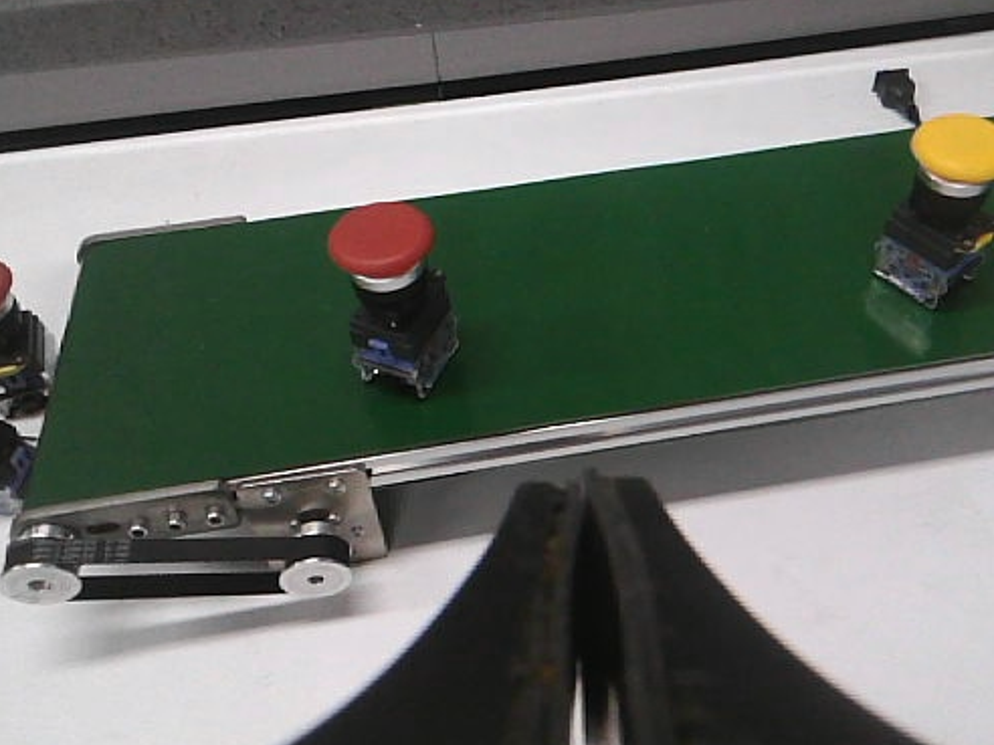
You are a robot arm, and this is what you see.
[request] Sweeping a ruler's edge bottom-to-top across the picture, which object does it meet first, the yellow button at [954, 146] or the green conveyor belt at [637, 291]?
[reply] the green conveyor belt
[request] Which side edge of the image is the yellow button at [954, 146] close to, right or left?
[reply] right
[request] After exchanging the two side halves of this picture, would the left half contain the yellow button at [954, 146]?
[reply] yes
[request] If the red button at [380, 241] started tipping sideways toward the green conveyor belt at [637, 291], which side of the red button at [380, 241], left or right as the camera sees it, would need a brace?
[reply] right
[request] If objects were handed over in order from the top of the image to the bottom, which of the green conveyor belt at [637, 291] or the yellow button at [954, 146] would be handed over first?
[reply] the yellow button
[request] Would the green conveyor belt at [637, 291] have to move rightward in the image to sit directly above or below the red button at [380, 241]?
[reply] no
